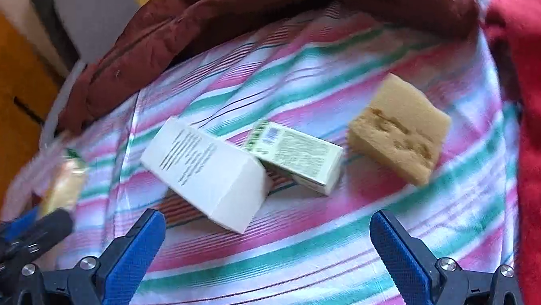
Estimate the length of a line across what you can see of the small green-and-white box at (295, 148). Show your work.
True size ≈ 3.3 cm
Opposite edges: (285, 174), (302, 132)
Size in the image = √((302 − 285)² + (174 − 132)²) = 45 px
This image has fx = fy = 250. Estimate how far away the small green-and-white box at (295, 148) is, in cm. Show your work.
Distance = focal length × true size / size in the image = 250 × 3.3 / 45 = 18.3 cm
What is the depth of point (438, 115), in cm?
14.8
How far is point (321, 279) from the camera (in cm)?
14.7
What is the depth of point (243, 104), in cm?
25.4
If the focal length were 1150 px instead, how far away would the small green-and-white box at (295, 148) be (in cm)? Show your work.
Distance = focal length × true size / size in the image = 1150 × 3.3 / 45 = 84.3 cm
